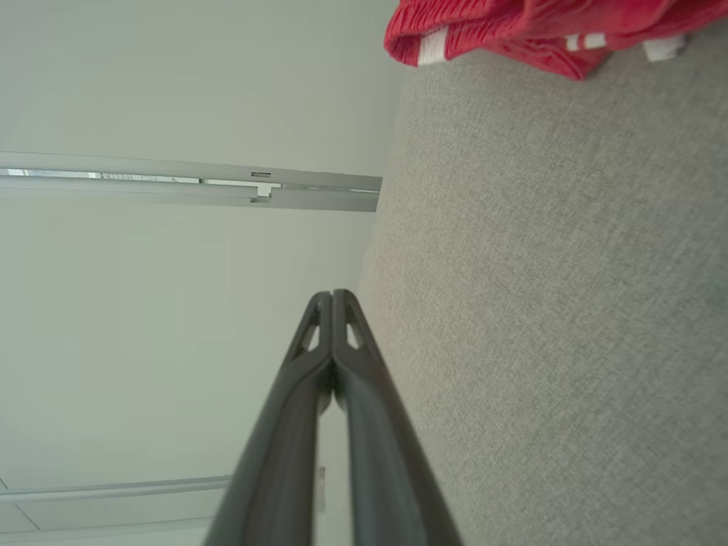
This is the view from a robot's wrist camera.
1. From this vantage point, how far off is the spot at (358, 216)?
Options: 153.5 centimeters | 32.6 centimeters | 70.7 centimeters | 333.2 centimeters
70.7 centimeters
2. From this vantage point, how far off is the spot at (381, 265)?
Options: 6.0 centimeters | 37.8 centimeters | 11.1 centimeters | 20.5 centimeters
37.8 centimeters
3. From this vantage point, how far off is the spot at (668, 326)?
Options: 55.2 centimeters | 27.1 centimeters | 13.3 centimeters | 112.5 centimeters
13.3 centimeters
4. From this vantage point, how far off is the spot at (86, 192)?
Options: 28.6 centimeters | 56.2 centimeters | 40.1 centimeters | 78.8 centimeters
56.2 centimeters
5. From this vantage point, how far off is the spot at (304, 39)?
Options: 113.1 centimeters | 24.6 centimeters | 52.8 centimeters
52.8 centimeters
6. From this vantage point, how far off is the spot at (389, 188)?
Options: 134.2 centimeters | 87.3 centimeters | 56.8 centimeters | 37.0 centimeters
37.0 centimeters
